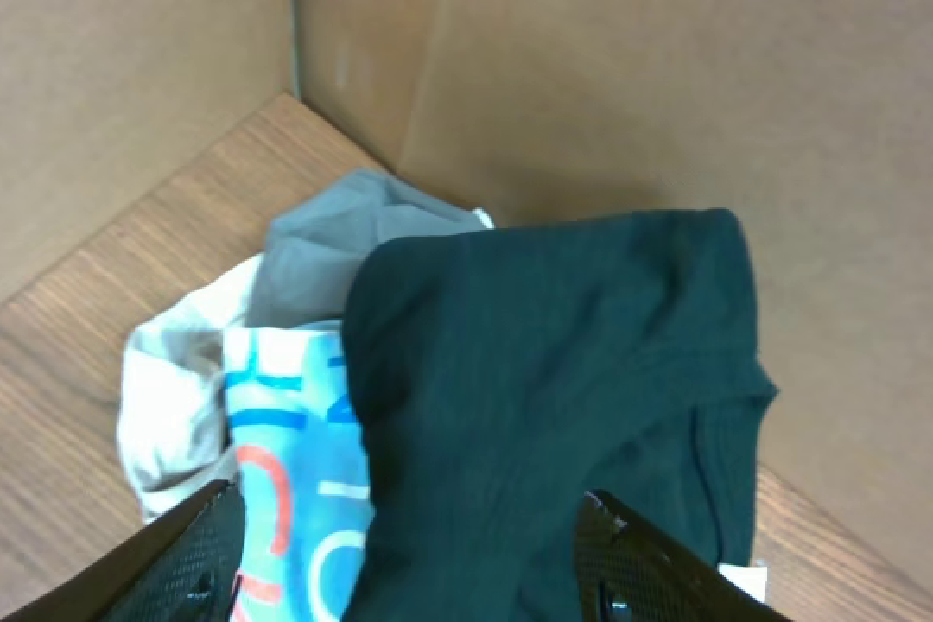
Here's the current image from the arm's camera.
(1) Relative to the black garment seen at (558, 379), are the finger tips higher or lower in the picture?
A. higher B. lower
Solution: B
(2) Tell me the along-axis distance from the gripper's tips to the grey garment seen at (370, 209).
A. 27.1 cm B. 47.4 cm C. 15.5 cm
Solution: A
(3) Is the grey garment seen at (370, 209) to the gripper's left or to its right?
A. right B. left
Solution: B
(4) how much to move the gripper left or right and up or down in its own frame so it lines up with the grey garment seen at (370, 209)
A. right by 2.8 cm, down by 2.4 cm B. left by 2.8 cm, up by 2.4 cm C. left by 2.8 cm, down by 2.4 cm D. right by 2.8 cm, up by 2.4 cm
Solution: C
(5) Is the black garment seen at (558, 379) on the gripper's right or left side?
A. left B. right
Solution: B
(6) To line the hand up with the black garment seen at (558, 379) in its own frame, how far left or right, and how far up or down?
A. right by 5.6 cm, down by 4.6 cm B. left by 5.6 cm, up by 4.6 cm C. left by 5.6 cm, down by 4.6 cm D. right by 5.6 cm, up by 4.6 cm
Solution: A
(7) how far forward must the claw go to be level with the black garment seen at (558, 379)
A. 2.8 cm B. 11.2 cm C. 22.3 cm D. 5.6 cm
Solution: B
